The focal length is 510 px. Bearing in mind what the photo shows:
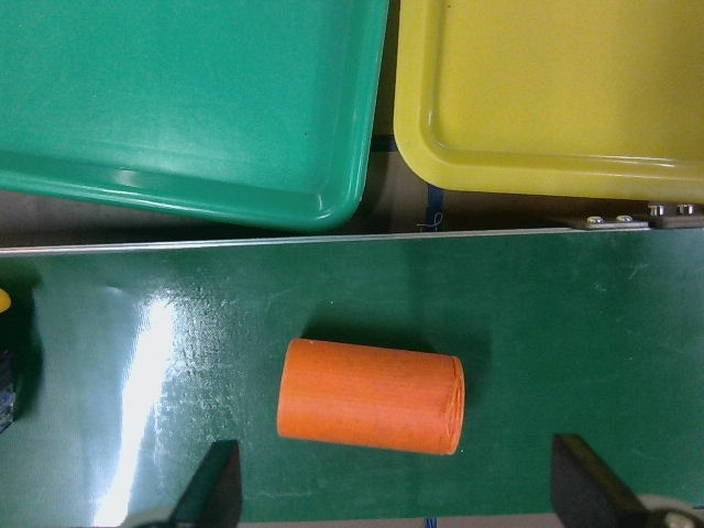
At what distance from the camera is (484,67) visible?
0.295 meters

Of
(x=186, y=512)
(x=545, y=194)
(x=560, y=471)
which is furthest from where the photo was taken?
(x=545, y=194)

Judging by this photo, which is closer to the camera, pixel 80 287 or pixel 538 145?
pixel 80 287

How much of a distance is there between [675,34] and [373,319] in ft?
0.789

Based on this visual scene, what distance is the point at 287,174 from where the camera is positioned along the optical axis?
12.01 inches

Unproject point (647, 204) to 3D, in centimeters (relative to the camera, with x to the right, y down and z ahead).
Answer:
(16.5, -3.4, 28.7)

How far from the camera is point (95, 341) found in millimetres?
253

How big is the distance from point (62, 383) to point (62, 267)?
59mm

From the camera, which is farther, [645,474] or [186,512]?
[645,474]

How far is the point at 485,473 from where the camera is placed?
26.4cm

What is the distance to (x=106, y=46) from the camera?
0.295 meters

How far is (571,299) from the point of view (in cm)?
25.1

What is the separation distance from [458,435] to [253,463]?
107 mm

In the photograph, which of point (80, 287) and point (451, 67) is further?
point (451, 67)

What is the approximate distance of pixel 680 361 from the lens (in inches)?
10.04

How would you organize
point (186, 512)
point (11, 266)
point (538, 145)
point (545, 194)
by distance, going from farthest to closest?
1. point (538, 145)
2. point (545, 194)
3. point (11, 266)
4. point (186, 512)

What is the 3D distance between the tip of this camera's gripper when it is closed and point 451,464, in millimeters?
120

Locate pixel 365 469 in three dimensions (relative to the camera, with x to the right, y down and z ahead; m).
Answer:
(0.006, 0.106, 0.265)

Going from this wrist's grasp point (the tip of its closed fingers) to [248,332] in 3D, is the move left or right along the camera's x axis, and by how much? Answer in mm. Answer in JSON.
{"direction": "left", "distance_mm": 64}

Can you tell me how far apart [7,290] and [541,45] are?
0.313 metres

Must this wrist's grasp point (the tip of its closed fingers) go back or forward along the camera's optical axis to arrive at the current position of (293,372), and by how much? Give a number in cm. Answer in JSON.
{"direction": "forward", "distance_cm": 7.3}

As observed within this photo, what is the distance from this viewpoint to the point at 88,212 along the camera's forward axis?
313 millimetres

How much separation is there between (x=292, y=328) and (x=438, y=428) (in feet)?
0.275

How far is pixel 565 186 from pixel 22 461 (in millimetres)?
323

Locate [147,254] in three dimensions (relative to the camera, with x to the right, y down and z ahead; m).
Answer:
(-0.100, -0.005, 0.247)

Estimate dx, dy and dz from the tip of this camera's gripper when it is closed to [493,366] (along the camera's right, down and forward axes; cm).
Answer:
(5.8, -0.6, 9.6)

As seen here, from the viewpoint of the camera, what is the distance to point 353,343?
10.07 inches
